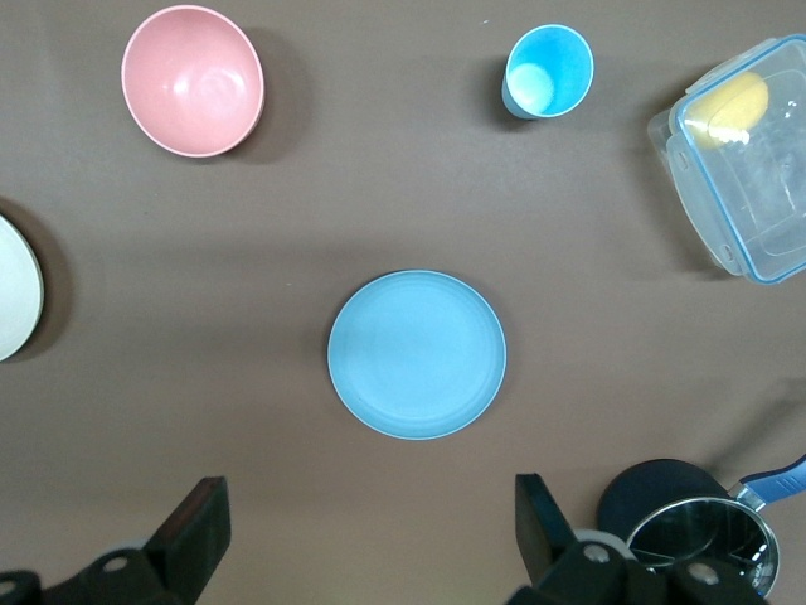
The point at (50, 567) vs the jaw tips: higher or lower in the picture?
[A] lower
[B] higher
A
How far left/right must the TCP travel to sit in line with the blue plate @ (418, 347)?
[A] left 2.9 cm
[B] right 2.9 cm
B
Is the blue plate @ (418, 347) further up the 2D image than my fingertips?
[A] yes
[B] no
A
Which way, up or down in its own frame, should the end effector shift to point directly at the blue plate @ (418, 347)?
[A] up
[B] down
B
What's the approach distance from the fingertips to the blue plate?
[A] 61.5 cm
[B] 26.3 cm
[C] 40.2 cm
C
